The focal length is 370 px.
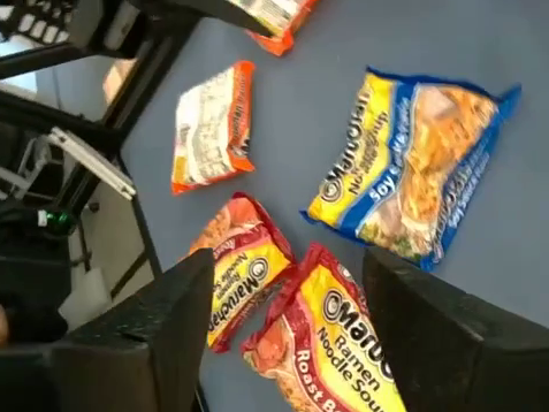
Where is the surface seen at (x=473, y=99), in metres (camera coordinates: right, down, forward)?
(0.124, -0.066, 0.237)

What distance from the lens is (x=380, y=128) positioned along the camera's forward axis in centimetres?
27.5

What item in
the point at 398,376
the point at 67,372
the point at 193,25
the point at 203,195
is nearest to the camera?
the point at 67,372

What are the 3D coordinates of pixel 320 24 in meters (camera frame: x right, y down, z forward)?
(0.045, -0.178, 0.369)

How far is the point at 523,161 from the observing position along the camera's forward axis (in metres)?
0.24

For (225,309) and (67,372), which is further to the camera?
(225,309)

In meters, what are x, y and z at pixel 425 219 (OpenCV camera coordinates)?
(0.096, 0.008, 0.244)

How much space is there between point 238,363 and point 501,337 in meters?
0.34

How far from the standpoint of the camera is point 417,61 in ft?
0.98

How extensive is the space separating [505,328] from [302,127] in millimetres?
314

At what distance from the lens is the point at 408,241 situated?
246 mm

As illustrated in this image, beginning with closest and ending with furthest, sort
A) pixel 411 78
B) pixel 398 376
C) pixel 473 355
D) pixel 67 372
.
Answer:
1. pixel 67 372
2. pixel 473 355
3. pixel 398 376
4. pixel 411 78

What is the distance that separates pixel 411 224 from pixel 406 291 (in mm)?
174

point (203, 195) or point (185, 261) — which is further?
point (203, 195)

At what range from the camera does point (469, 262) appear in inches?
9.83

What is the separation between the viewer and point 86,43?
8.65 inches

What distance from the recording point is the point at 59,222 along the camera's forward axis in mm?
679

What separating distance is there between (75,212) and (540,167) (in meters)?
0.68

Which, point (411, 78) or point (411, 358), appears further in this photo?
point (411, 78)

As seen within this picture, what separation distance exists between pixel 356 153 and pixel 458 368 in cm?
24.1

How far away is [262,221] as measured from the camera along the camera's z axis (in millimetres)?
343

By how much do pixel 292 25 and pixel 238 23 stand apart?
188 mm

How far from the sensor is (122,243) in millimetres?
549
